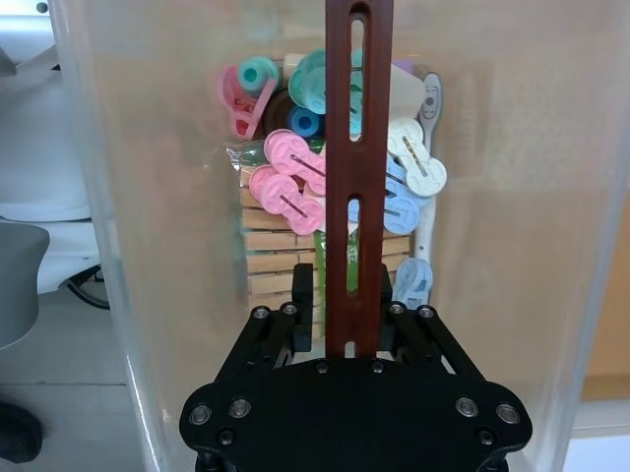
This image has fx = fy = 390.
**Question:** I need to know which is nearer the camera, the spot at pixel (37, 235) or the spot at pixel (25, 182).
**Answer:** The spot at pixel (37, 235)

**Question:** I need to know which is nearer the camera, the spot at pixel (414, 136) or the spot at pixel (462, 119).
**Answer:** The spot at pixel (414, 136)

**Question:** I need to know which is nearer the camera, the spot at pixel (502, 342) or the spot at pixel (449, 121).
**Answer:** The spot at pixel (449, 121)

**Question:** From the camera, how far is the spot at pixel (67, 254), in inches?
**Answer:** 17.9 in

